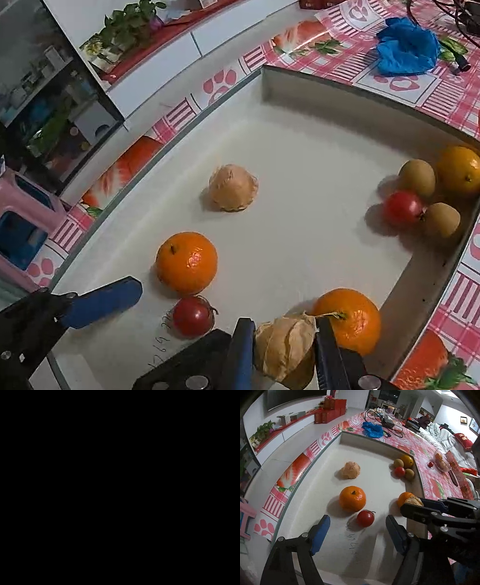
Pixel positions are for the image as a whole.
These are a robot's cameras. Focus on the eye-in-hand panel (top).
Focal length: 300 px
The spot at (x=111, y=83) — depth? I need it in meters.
~1.27 meters
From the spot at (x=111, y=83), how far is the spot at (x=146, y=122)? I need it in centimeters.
~27 centimeters
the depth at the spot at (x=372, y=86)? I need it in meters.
~0.25 meters
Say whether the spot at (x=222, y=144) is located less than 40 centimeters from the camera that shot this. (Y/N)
Y
